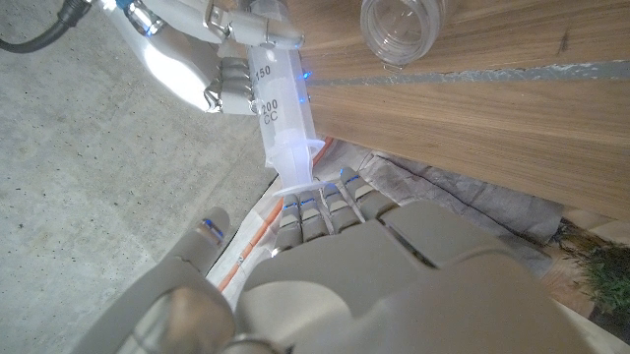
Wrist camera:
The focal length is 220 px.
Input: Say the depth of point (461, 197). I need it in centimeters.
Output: 48.0
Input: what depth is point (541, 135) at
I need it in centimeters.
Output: 29.8
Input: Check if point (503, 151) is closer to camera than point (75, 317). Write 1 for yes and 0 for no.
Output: 1
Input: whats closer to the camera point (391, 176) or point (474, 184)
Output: point (474, 184)
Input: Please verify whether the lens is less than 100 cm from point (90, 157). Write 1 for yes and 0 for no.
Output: 1
